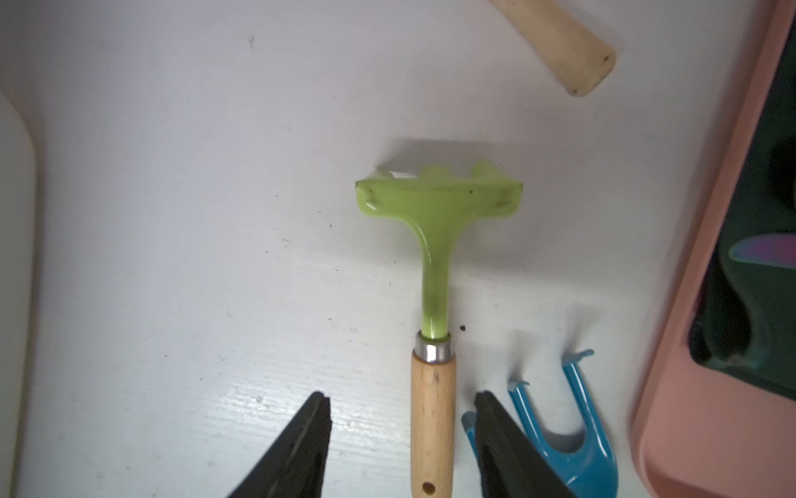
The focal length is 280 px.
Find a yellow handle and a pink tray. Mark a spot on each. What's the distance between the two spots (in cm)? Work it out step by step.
Yellow handle: pixel (432, 376), depth ≈ 13.3 cm
Pink tray: pixel (714, 429), depth ≈ 15.2 cm
Gap across the image ≈ 16.0 cm
Depth gap = 15.2 − 13.3 = 1.9 cm
Distance = √(gap across the image² + depth gap²) = √(16.0² + 1.9²) = 16.1 cm
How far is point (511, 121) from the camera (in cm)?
15.2
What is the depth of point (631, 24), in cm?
14.6
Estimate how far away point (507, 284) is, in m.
0.157
